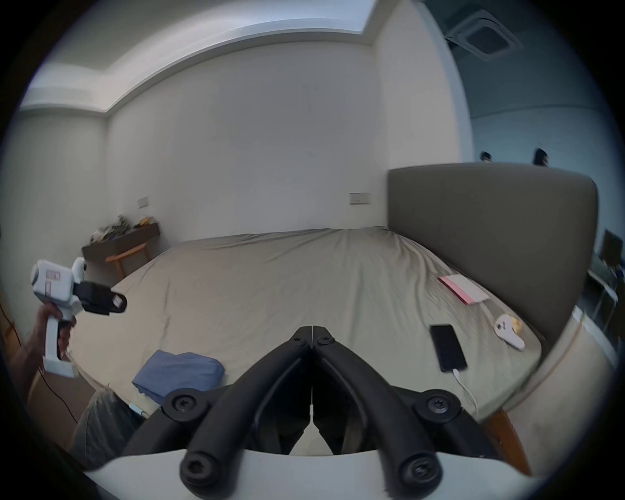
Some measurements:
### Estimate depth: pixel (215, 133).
About 1.24m

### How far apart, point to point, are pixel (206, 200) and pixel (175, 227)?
About 0.47m

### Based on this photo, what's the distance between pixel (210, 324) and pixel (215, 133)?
About 1.54m

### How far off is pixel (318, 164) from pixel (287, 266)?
About 0.93m

